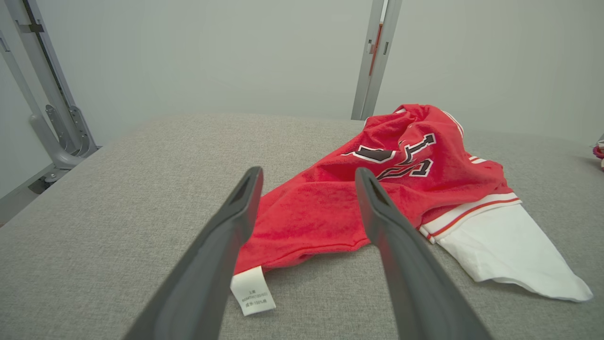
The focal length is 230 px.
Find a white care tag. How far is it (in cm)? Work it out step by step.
Position in the image: (252, 290)
Edges: (243, 272), (259, 312)
Span in the image = √((259 - 243)² + (312 - 272)²) = 43 px
Actual span ≈ 3.3 cm
Depth = focal length · actual span / span in the image = 230 · 3.3 / 43 = 17.7 cm
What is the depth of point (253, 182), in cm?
9.4
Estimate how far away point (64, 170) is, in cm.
78.5
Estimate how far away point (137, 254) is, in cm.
20.5
